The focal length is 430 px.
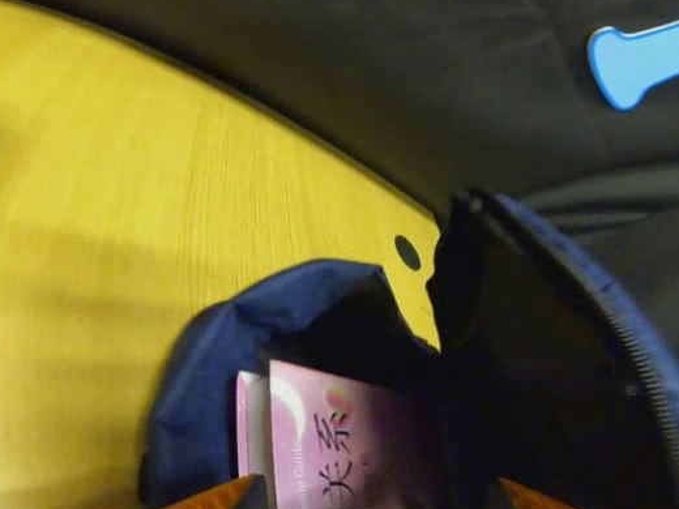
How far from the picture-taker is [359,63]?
0.367 m

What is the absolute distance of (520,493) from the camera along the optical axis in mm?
109

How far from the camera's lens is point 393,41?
0.338 meters

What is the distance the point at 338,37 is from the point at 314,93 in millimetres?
85

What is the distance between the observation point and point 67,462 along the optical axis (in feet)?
0.460

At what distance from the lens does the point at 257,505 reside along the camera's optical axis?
0.427 feet

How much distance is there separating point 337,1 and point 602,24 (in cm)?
25.8

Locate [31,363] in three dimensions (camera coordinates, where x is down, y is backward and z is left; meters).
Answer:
(0.051, -0.156, 0.151)

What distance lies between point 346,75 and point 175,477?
0.397 m

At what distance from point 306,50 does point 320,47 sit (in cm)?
1.4

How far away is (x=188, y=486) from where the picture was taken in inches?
6.09

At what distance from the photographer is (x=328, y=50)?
353 millimetres

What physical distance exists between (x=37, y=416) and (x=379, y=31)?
1.309 ft

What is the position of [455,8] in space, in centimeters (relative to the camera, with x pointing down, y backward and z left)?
(-24.9, -29.7, -8.9)

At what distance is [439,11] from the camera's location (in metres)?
0.302

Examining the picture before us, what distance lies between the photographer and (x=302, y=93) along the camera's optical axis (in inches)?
16.18

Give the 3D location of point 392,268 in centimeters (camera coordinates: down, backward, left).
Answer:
(1.6, -43.9, -5.6)

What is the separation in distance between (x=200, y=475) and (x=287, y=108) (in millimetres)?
403
